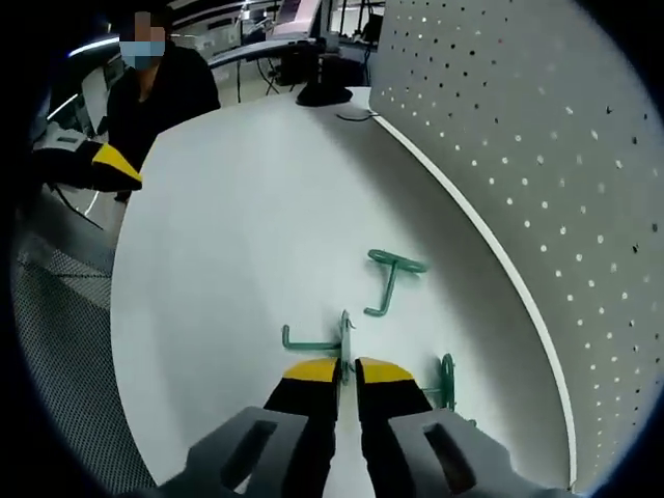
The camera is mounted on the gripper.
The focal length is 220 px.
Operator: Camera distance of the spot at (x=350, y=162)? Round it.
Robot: 9in
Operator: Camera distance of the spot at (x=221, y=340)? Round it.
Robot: 5in
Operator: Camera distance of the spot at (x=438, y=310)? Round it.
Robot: 6in
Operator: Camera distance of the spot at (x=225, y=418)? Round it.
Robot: 4in
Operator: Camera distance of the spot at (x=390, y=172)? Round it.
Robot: 9in
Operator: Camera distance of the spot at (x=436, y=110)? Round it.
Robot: 7in
